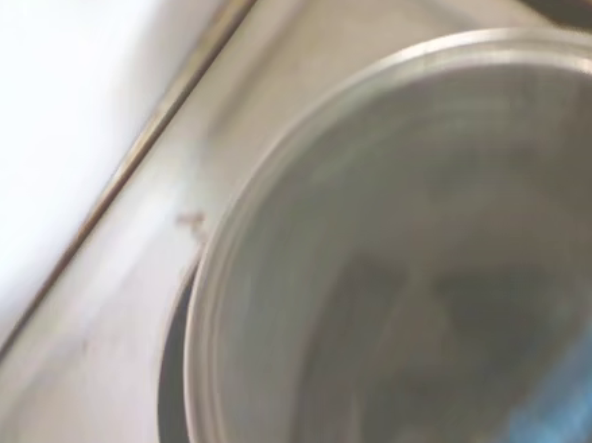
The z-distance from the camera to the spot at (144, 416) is 0.277 meters.
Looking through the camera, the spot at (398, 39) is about 0.267 meters away.
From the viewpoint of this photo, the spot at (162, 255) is 0.277 meters away.
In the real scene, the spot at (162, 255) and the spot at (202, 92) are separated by 0.057 meters, point to point.
